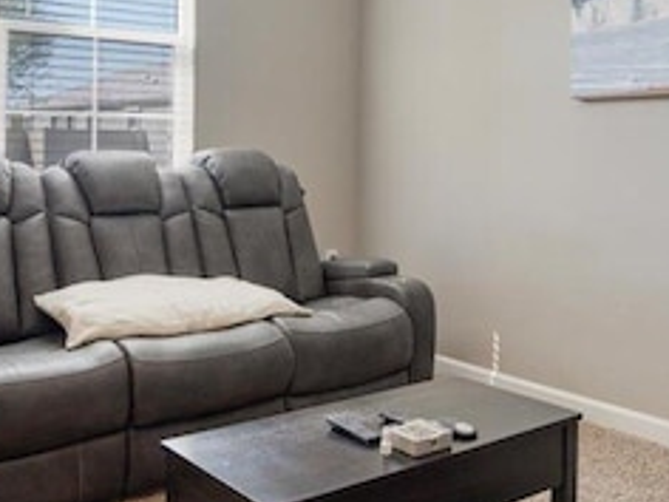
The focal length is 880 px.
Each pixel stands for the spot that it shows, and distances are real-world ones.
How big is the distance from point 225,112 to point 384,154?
0.87m

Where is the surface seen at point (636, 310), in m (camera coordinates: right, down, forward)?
(1.20, 0.23, 3.41)

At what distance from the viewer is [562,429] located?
227cm

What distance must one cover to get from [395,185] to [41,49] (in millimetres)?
1818

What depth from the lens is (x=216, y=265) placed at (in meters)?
3.68

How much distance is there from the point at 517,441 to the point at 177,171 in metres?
2.13

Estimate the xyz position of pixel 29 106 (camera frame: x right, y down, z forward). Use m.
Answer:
(-1.29, -0.63, 3.83)

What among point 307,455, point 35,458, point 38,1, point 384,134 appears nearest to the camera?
point 307,455

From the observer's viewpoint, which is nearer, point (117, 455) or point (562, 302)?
point (117, 455)

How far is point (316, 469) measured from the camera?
194cm

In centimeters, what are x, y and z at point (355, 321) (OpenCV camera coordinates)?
(9, 26, 336)

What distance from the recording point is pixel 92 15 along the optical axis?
12.9ft

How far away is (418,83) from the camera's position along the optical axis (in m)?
4.37

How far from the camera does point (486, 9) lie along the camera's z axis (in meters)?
3.96

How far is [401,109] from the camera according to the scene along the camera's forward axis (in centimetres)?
449

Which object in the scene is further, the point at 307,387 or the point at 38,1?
the point at 38,1

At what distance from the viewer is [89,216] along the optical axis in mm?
3494

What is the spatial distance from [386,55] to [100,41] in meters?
1.45

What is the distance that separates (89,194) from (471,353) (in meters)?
1.88

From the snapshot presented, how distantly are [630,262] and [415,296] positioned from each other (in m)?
0.87

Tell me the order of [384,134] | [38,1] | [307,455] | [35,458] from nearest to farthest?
[307,455] < [35,458] < [38,1] < [384,134]

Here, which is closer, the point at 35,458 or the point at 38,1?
the point at 35,458

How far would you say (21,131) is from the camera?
383 centimetres
